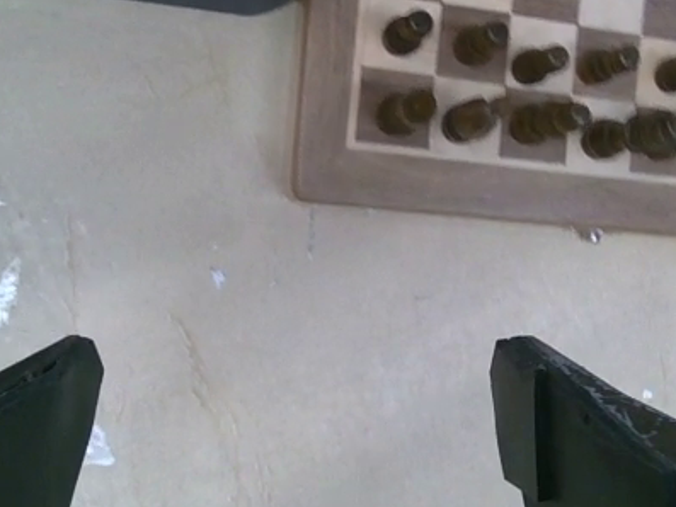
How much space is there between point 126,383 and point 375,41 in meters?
0.17

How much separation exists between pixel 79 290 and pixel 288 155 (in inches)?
3.98

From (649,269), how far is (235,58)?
0.22 m

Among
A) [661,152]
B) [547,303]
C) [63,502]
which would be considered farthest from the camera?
[547,303]

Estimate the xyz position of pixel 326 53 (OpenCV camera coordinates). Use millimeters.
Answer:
(-5, -78, 284)

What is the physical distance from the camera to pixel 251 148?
0.30 meters

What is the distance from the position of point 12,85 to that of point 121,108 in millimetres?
42

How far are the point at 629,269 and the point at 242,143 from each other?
0.624 ft

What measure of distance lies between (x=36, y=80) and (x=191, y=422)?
0.497 feet

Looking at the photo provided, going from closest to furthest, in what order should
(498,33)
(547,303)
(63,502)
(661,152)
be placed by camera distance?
(63,502), (498,33), (661,152), (547,303)

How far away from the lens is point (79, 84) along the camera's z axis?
0.950ft

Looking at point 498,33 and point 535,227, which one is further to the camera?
point 535,227

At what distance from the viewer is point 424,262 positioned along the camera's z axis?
12.77 inches

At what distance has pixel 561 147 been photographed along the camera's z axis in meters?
0.31

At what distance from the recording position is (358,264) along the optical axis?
0.32 m

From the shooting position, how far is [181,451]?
1.008 ft

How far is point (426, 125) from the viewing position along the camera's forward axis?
0.29 m

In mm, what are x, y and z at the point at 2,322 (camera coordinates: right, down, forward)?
(-132, 27, 289)

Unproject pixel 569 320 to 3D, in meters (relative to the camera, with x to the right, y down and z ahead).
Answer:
(0.108, 0.031, 0.341)

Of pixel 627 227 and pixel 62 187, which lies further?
pixel 627 227

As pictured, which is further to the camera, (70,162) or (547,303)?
(547,303)

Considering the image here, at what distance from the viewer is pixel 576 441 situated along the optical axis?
0.11 metres

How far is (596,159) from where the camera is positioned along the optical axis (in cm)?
31.0
